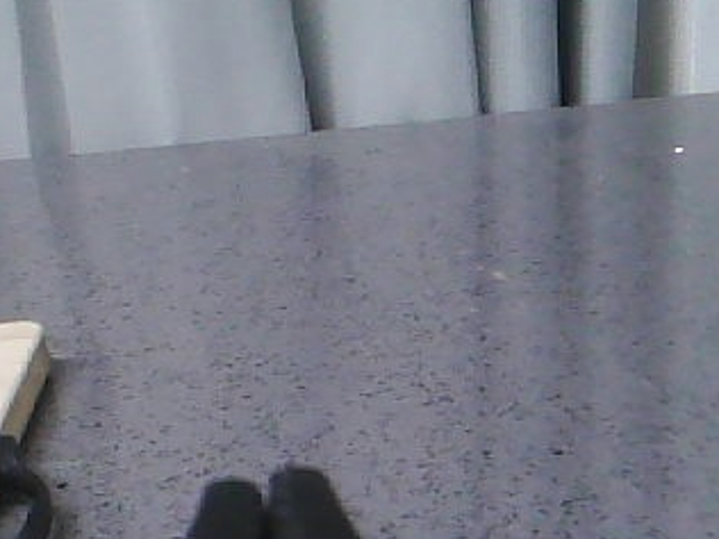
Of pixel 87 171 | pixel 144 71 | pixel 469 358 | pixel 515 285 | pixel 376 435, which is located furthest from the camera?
pixel 144 71

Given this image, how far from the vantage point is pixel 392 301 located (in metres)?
0.444

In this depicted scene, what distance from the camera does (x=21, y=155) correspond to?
72.8cm

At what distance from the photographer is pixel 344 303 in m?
0.445

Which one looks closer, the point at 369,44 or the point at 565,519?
the point at 565,519

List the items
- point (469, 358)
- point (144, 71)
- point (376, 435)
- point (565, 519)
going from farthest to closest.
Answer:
point (144, 71)
point (469, 358)
point (376, 435)
point (565, 519)

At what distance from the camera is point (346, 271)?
48.0cm

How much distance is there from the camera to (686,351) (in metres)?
0.386

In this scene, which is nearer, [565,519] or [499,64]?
[565,519]

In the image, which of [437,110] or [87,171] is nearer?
[87,171]

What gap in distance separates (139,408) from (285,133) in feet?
1.233

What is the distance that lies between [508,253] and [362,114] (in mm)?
266

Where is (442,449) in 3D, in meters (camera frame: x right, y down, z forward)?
(0.025, 0.054, 0.336)

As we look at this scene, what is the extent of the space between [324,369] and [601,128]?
0.342 metres

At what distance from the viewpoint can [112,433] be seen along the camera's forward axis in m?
0.358

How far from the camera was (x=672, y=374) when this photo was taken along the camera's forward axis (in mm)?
372

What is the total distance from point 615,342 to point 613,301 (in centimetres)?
3.6

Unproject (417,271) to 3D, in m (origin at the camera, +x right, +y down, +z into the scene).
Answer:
(0.024, 0.001, 0.474)

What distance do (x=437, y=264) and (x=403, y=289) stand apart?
2.9 cm

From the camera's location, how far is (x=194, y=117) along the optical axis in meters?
0.711

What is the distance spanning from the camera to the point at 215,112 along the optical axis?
71.1 centimetres

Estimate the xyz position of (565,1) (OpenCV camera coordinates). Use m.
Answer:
(0.131, -0.172, 0.723)

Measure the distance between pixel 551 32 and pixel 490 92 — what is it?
0.172 ft
